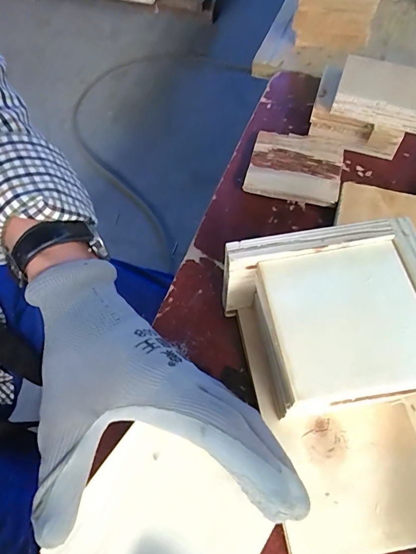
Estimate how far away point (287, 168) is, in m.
0.39
